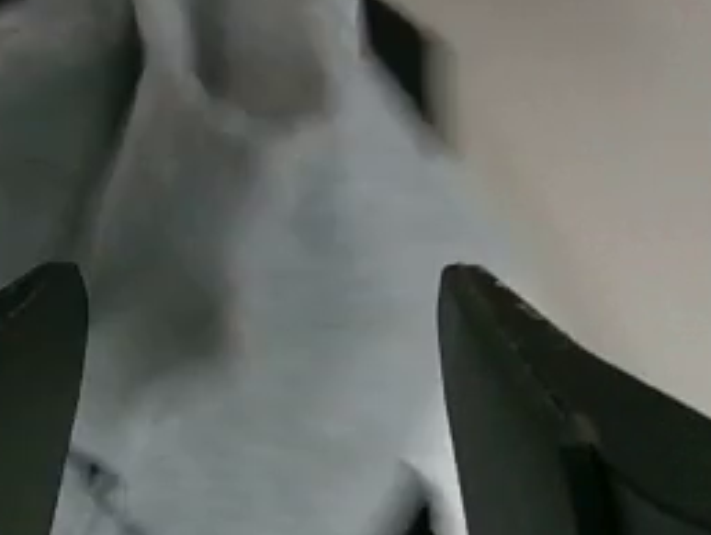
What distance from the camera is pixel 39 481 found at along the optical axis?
129 millimetres

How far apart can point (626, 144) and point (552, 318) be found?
0.109 m

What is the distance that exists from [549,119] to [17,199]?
0.701ft

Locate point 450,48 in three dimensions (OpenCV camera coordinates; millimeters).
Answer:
(33, -77, 373)

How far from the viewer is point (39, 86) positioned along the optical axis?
218 millimetres

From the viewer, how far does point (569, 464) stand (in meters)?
0.085

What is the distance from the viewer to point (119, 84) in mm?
223

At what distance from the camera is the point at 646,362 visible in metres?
0.450

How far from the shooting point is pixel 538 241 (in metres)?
0.426

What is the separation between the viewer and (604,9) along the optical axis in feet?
1.098

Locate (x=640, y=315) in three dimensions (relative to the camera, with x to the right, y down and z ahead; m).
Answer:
(0.111, 0.018, 0.430)

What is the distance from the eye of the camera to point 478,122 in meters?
0.395

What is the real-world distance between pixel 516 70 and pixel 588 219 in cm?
6.9

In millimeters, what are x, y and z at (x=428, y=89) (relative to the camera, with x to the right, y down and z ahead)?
(24, -58, 348)

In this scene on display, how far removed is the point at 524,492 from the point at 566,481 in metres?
0.015

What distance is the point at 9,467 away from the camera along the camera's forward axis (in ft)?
0.380
